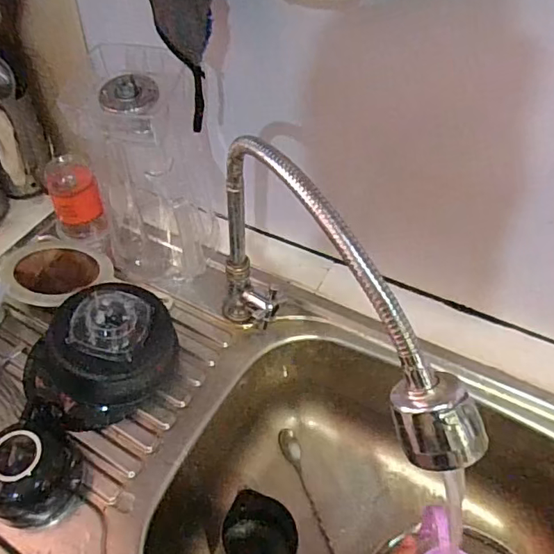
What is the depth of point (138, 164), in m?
0.542
